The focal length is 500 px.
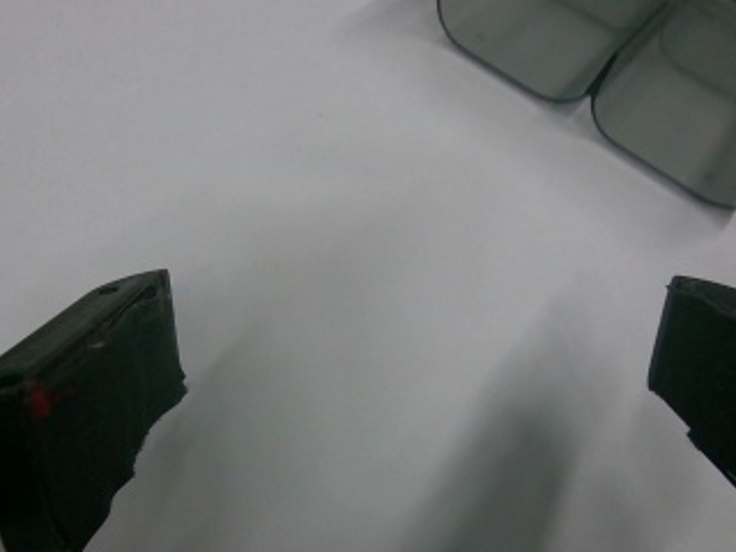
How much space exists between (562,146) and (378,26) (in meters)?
0.075

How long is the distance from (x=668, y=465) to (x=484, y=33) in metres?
0.143

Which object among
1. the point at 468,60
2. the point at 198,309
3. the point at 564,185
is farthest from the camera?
the point at 468,60

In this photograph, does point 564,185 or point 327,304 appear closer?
point 327,304

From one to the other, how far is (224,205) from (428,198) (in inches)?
2.10

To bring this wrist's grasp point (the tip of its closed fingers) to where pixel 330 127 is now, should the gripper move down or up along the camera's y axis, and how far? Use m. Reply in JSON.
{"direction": "up", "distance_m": 0.049}

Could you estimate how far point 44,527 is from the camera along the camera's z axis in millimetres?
58

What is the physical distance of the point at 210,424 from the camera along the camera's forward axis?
9.6 centimetres

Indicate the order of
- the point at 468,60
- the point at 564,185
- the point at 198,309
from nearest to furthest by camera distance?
1. the point at 198,309
2. the point at 564,185
3. the point at 468,60

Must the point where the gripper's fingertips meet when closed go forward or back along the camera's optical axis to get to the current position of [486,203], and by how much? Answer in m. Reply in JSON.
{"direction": "forward", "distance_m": 0.024}

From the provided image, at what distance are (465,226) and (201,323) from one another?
7.0 centimetres

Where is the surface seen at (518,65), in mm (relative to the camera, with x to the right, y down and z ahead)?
(50, -70, 166)

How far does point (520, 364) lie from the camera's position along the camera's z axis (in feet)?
0.371

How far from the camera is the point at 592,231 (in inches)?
5.40

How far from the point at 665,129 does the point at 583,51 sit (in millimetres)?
40

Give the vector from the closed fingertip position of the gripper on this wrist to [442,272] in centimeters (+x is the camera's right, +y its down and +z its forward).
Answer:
(0.8, -0.7, 1.0)

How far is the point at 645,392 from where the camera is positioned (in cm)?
11.4

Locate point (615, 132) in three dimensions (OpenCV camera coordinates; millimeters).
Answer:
(78, -45, 156)

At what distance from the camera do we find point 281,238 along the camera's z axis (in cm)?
12.1

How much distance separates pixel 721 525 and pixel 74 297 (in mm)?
143

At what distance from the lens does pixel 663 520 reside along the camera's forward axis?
0.329ft

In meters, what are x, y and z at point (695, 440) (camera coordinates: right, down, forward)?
(0.053, 0.027, 0.080)

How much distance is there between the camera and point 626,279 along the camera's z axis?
0.130m

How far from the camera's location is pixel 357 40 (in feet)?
0.541

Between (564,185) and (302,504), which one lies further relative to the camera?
(564,185)

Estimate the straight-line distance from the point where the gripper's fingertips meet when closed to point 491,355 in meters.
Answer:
0.021
